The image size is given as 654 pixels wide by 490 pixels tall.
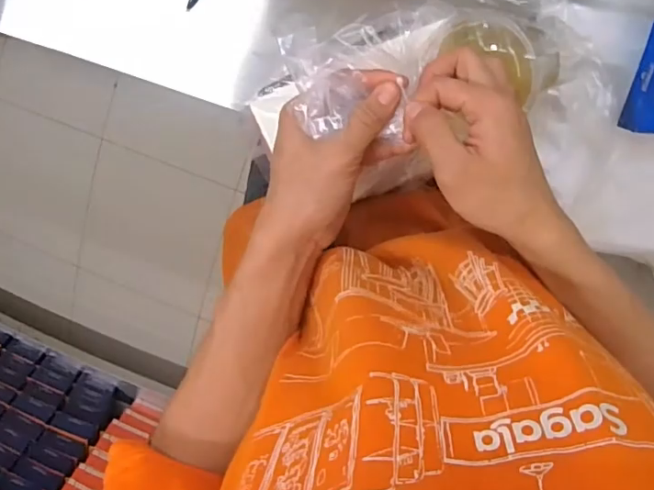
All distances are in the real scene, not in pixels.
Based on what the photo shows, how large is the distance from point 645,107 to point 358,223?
292 millimetres

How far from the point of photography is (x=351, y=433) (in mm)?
240

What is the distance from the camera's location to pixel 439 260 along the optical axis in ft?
1.186

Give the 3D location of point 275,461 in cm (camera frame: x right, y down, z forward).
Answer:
(-2.6, 10.1, 25.0)

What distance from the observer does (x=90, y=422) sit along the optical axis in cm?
134.2

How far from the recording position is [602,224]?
52.8cm

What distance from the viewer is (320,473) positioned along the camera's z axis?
0.228 m

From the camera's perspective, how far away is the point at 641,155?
50.4 cm

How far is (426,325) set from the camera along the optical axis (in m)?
0.310

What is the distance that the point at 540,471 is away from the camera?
207 mm

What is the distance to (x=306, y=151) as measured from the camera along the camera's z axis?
341 mm

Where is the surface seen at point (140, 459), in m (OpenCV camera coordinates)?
(-0.124, 0.139, 0.333)

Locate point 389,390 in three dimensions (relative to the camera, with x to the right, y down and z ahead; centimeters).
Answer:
(2.8, 6.8, 25.5)
